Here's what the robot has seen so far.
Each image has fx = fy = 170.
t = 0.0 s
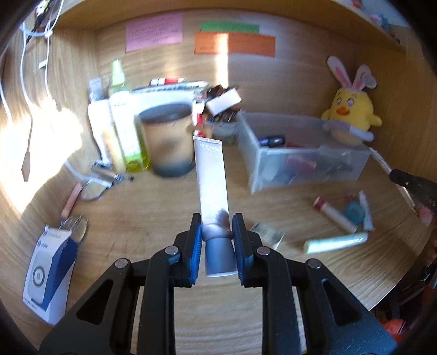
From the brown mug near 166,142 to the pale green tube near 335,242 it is 27.5 cm.
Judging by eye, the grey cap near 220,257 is 9.2 cm from the camera.
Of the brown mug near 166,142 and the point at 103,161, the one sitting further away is the point at 103,161.
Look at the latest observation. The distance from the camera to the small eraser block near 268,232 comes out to 19.1 cm.
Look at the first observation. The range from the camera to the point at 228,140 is 38.6 cm.
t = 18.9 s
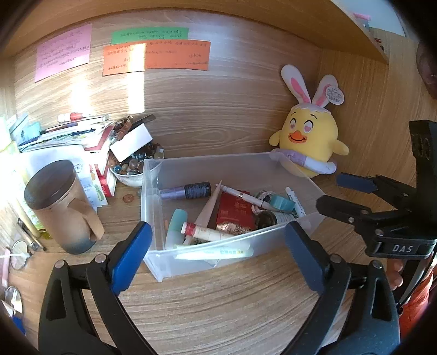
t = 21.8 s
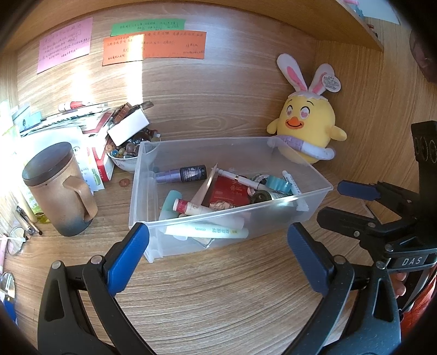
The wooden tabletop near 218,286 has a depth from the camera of 16.0 cm.
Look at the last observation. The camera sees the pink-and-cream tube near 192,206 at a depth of 18.6 cm.
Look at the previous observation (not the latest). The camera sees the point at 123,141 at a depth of 24.4 cm.
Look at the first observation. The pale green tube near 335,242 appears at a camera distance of 16.3 cm.
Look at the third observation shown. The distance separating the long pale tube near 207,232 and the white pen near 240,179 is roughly 13.4 cm.
